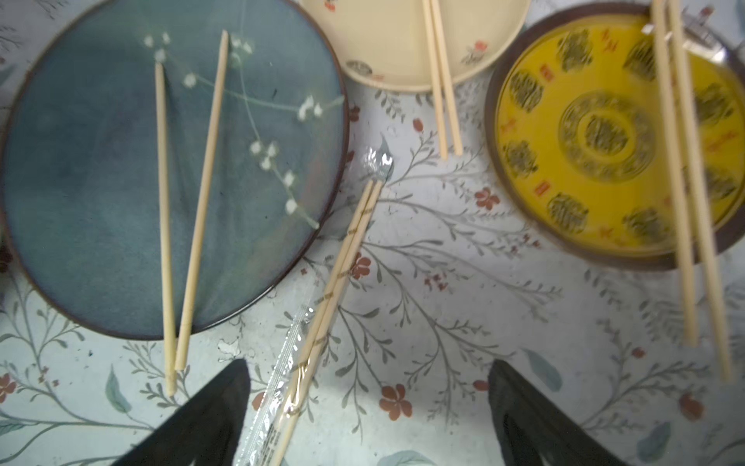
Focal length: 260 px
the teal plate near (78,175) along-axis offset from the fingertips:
10.0cm
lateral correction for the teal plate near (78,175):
left
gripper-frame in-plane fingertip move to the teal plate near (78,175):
left 19.0cm, up 4.1cm
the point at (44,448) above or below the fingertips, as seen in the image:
below
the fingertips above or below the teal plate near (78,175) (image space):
below
